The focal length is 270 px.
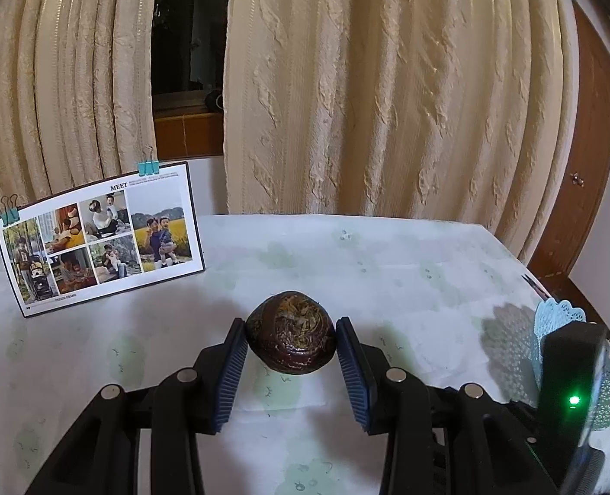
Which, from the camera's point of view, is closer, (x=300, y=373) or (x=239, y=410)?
(x=300, y=373)

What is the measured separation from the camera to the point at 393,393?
0.220ft

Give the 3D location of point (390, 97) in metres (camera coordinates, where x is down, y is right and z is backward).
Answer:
(-0.314, 0.181, -0.474)

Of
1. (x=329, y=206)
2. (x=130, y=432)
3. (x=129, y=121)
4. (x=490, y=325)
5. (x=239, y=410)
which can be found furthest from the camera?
(x=329, y=206)

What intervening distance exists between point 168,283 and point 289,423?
22.2 centimetres

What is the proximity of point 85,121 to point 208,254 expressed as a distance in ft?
1.336

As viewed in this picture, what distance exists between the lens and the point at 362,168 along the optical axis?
0.598 m

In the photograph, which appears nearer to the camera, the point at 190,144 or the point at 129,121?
the point at 129,121

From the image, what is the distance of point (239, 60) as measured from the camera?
42.6 centimetres

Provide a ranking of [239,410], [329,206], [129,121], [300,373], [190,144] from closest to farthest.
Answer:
[300,373], [239,410], [129,121], [190,144], [329,206]

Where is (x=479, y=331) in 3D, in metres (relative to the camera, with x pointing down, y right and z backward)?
(0.103, 0.221, -0.270)

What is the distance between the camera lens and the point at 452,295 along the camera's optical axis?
1.063 feet

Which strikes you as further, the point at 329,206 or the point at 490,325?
the point at 329,206

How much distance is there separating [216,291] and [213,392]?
0.245 metres

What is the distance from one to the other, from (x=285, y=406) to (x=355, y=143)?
1.905 ft

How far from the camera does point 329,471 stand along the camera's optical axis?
146 mm

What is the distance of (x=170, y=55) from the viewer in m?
0.589

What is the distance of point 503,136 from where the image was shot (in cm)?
60.4

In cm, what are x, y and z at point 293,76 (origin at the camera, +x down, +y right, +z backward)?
(-35.7, -1.9, -47.3)

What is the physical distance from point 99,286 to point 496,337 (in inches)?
19.89

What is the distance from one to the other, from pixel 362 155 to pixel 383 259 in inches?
12.32

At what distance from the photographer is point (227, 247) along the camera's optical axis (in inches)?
14.64

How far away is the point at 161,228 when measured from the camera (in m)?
0.286
